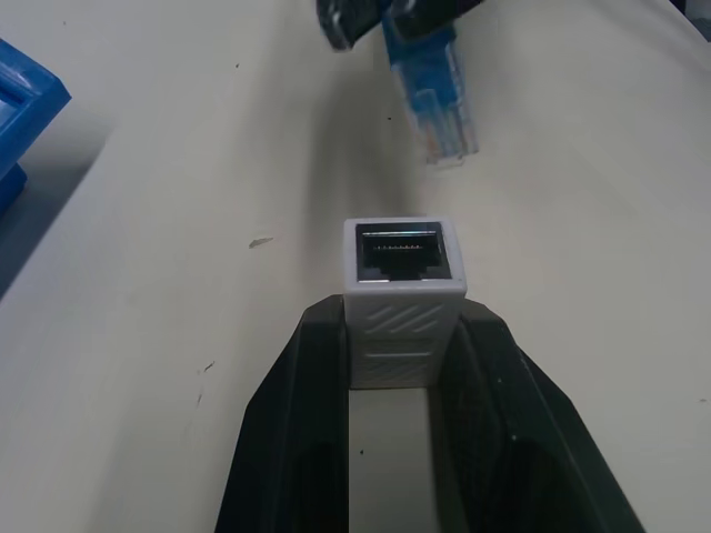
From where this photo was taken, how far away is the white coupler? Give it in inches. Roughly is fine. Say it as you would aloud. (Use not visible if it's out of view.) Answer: Three inches
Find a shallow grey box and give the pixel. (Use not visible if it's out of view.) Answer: not visible
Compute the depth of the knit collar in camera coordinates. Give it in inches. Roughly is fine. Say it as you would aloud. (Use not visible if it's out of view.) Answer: not visible
